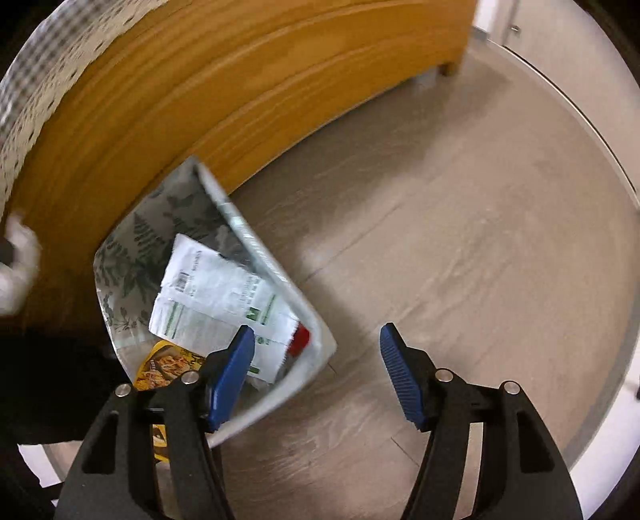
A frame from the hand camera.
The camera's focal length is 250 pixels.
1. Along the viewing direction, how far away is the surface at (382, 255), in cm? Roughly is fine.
37 centimetres
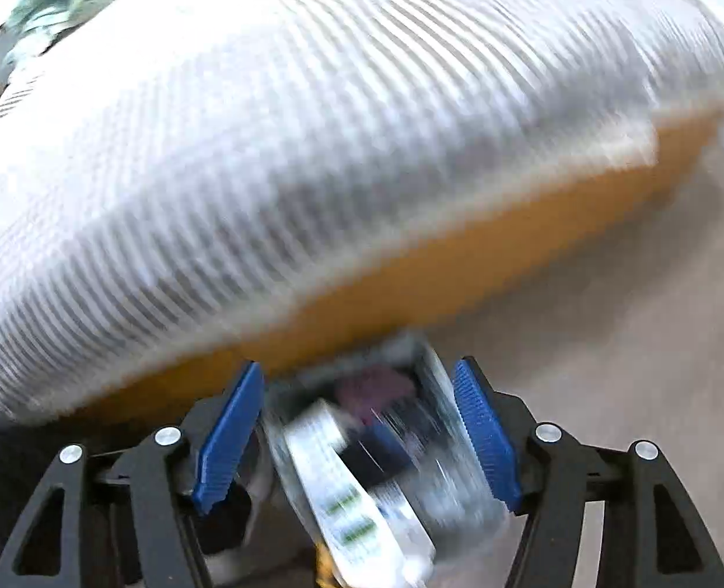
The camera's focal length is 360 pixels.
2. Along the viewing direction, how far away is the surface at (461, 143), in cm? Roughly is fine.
22 centimetres
